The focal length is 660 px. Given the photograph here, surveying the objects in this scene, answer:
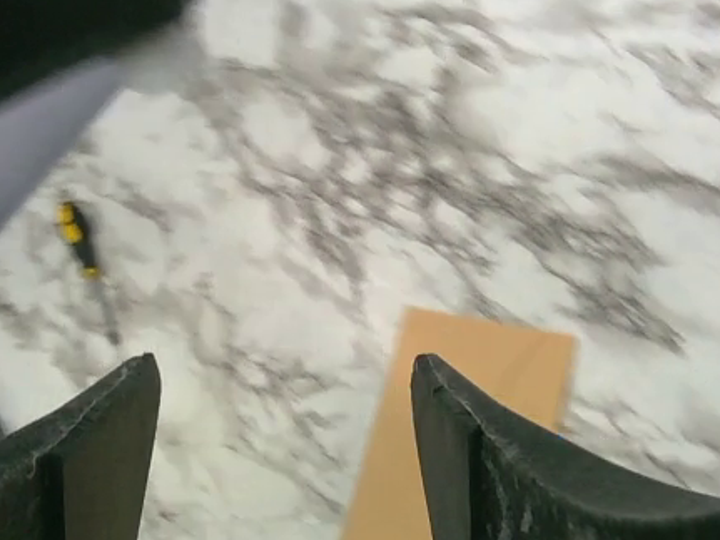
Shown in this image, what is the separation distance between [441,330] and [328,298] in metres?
0.089

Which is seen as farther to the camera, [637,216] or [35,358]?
[35,358]

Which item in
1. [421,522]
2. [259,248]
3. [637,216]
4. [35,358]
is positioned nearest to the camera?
[421,522]

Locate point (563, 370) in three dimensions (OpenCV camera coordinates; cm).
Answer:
(12.2, 6.0, 40.1)

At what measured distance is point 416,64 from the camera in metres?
0.532

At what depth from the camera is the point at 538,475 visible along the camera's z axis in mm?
80

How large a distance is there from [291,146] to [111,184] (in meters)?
0.192

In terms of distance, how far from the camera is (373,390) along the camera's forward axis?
0.439 metres

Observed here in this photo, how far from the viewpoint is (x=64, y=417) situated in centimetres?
10.3

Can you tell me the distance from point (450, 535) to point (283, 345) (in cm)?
37.4

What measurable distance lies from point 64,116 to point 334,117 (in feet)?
1.070

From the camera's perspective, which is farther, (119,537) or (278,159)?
(278,159)

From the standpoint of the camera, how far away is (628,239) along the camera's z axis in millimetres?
419

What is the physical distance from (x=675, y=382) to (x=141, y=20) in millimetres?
354

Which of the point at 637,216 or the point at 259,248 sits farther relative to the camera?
the point at 259,248

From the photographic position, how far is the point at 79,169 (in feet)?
2.087

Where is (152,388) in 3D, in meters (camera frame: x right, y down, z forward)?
(-0.045, 0.026, 0.139)

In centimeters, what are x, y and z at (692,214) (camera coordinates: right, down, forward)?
(20.1, -3.3, 41.1)

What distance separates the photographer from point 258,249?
0.518 meters

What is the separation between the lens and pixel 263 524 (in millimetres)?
430

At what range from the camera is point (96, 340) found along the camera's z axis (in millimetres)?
544

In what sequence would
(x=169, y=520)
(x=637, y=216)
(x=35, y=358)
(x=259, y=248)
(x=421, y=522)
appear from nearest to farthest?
(x=421, y=522)
(x=637, y=216)
(x=169, y=520)
(x=259, y=248)
(x=35, y=358)

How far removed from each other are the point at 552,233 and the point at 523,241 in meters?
0.018
